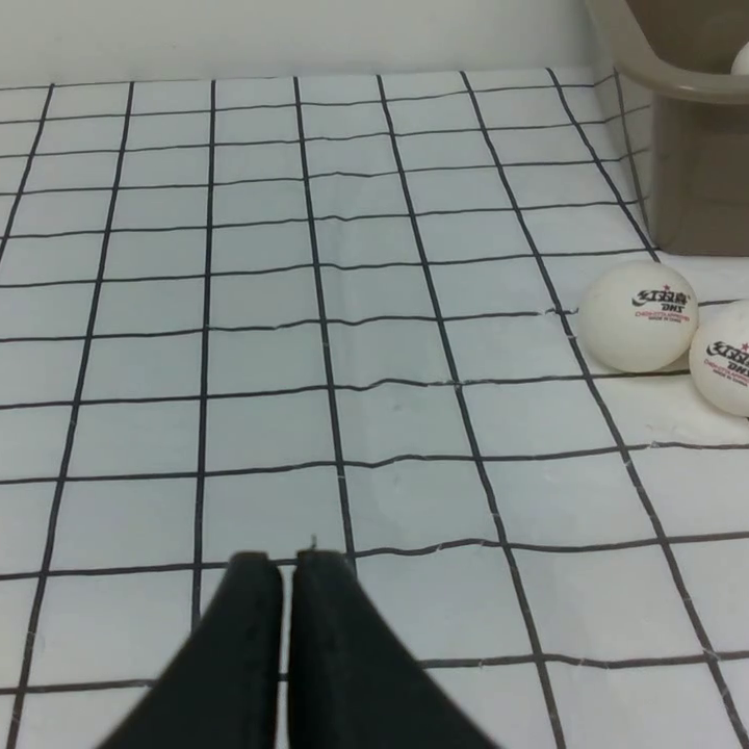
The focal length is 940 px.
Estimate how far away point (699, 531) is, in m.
0.288
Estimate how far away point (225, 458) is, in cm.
31.8
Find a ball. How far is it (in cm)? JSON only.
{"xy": [638, 308], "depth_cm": 32.2}
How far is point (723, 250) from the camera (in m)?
0.395
